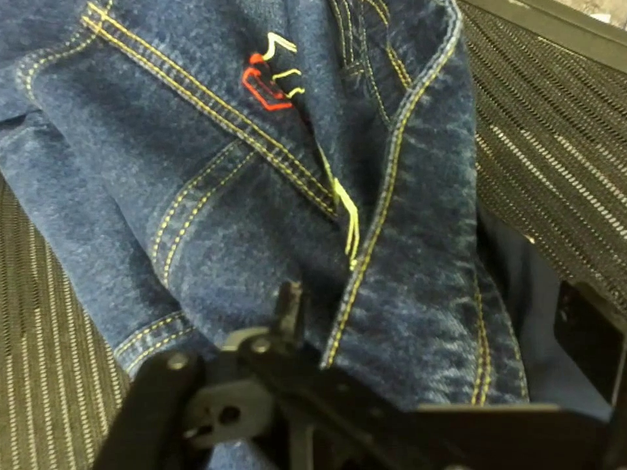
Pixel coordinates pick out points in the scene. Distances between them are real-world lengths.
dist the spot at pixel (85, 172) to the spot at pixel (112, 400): 4.7 inches.
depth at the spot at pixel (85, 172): 9.5 inches.
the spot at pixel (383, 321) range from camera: 6.0 inches.
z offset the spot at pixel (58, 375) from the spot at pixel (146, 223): 2.8 inches.
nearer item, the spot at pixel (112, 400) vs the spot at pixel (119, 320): The spot at pixel (119, 320).
